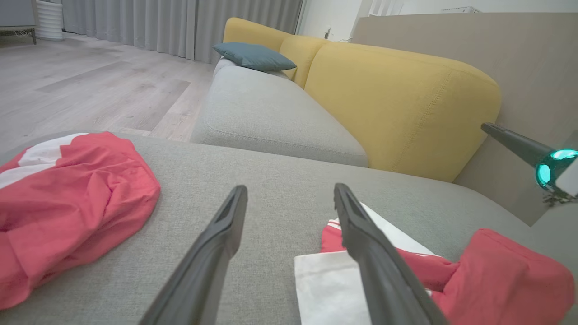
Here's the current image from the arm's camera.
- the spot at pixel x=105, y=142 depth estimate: 280mm
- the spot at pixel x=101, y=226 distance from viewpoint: 180mm
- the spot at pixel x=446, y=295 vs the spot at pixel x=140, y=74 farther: The spot at pixel x=140, y=74
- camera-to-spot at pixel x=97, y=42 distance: 2605mm
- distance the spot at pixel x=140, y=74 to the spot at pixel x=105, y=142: 2147mm
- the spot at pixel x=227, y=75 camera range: 1111mm
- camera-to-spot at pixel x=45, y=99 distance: 1122mm
